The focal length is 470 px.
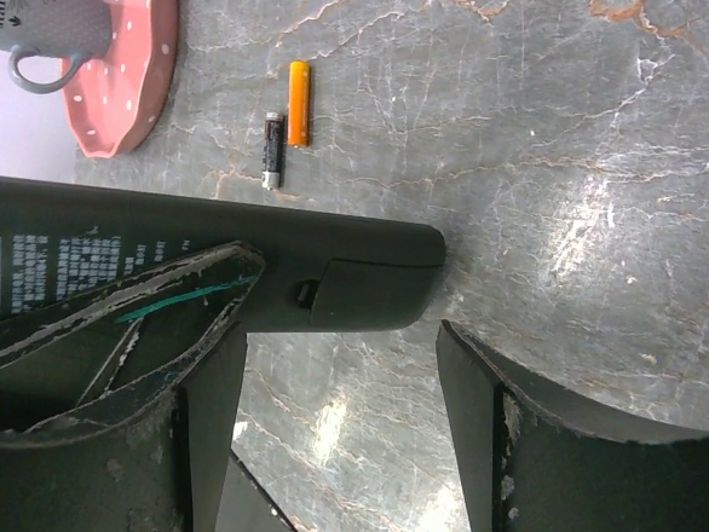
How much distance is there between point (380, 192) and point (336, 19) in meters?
0.092

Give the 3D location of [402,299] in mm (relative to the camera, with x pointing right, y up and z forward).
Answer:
(19, -13, 185)

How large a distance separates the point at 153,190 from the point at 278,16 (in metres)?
0.183

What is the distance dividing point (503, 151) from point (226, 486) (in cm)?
28.5

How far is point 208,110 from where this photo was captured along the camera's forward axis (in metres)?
0.320

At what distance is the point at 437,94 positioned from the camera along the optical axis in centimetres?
20.2

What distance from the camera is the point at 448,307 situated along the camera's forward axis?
204 millimetres

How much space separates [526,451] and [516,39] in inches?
6.18

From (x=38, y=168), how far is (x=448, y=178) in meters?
0.525

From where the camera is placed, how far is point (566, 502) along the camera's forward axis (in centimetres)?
6.6

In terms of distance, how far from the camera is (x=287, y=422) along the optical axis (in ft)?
0.921

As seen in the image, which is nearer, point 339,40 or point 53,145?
point 339,40

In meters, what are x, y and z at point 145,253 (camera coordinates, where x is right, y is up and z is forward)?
(-0.057, 0.003, 0.128)

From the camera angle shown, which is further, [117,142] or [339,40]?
[117,142]

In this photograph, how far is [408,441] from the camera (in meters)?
0.221

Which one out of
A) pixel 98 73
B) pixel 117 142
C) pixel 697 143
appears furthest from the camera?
pixel 98 73

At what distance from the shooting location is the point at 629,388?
15.9 cm

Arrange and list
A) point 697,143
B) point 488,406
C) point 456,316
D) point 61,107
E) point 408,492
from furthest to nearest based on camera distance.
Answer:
point 61,107 > point 408,492 > point 456,316 > point 697,143 > point 488,406

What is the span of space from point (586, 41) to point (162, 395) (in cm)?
17.1

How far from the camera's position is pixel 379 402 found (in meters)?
0.232

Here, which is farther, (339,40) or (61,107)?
(61,107)

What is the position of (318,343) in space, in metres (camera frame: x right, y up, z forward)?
(-0.020, -0.043, 0.259)

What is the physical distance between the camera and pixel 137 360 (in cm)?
13.3
